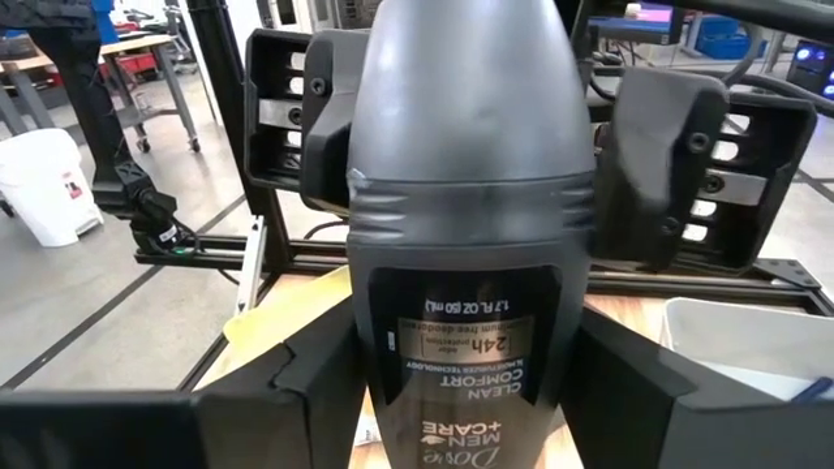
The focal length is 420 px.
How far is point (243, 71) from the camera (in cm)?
53.6
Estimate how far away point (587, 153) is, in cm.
7.4
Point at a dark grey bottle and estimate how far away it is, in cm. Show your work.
Pixel: (471, 164)
Edges: (349, 234), (589, 234)
Span in the image = 589 - 349 = 240 px
Actual span ≈ 4.2 cm
Distance from the camera = focal length · actual span / span in the image = 420 · 4.2 / 240 = 7.3 cm
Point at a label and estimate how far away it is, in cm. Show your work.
Pixel: (438, 343)
Edges: (399, 341), (530, 340)
Span in the image = √((530 - 399)² + (341 - 340)²) = 131 px
Actual span ≈ 2.4 cm
Distance from the camera = focal length · actual span / span in the image = 420 · 2.4 / 131 = 7.7 cm
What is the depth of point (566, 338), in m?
0.080
